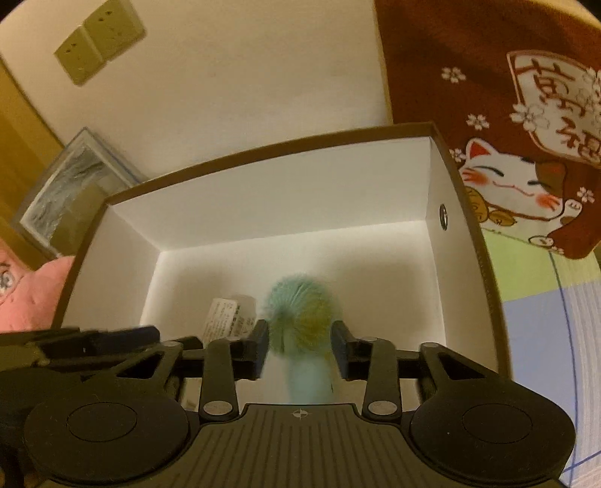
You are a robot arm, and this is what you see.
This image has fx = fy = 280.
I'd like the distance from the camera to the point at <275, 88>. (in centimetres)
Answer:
around 33.1 centimetres
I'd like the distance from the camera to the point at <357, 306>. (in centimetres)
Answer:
around 24.1 centimetres
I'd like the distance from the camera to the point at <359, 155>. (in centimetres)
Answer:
around 20.0 centimetres
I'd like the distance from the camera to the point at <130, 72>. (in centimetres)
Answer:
around 28.9 centimetres
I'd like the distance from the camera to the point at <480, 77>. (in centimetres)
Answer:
around 12.7 centimetres
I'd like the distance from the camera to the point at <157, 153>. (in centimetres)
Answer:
around 42.6 centimetres
